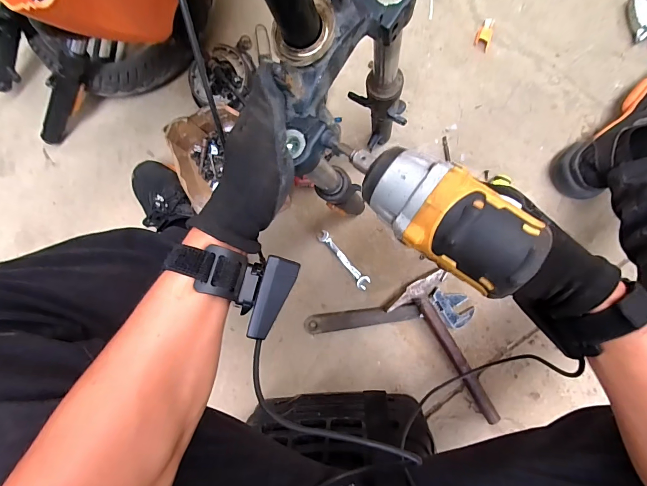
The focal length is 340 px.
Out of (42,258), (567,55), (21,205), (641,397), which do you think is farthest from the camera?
(21,205)

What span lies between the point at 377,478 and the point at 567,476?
0.542ft

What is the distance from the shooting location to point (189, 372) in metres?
0.24

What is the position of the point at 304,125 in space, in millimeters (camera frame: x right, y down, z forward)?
(-15, -92, 270)

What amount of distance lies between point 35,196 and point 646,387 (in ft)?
3.12

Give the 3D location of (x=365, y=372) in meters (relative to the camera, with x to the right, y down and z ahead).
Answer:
(0.078, 0.238, 0.633)

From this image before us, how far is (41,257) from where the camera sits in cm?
33.7

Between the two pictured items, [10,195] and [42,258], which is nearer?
[42,258]

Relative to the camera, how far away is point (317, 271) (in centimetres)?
64.4

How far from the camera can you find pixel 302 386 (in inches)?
25.11

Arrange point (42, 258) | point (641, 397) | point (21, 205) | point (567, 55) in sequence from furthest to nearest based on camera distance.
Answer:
point (21, 205) → point (567, 55) → point (42, 258) → point (641, 397)

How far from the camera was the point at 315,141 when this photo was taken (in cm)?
26.9

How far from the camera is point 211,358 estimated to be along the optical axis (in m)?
0.26

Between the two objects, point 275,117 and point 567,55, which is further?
point 567,55

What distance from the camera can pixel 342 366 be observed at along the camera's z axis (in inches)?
25.09

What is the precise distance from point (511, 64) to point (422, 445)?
639mm

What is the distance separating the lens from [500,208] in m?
0.21

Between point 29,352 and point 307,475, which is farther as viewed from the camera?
point 307,475

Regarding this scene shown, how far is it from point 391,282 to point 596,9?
22.92 inches

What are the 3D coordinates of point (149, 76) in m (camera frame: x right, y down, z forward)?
(-0.322, -0.307, 0.634)

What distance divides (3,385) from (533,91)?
758 mm

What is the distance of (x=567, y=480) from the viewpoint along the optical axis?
0.29m

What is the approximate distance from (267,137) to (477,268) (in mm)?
168
